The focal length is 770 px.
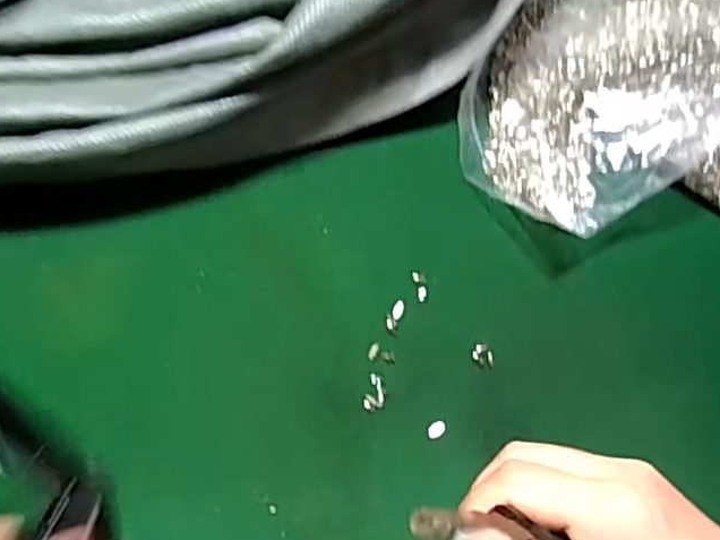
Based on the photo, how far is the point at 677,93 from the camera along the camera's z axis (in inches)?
13.38

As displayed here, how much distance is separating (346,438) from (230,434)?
4.9cm

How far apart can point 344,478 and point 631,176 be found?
0.581 ft

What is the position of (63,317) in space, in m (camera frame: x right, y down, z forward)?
(-0.120, 0.020, 0.314)

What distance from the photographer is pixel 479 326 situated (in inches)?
13.16

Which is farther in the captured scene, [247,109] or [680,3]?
[680,3]

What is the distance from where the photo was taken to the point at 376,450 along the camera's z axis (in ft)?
1.048

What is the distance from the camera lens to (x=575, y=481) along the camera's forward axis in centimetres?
24.6

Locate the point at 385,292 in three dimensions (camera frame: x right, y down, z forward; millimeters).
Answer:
(11, 11, 331)

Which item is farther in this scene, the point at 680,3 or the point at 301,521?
the point at 680,3

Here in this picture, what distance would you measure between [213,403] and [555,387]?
148 mm

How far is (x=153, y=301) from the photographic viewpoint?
0.320 meters

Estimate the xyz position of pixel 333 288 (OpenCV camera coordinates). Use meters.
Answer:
(-0.011, 0.009, 0.329)

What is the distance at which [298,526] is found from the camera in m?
0.312

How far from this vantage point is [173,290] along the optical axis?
32.2cm

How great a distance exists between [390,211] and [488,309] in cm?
6.1

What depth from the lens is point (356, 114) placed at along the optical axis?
0.333 meters

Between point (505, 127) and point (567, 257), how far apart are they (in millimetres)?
64

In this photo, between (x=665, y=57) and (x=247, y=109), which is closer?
(x=247, y=109)

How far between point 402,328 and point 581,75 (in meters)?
0.137

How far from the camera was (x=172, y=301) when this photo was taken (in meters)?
0.321
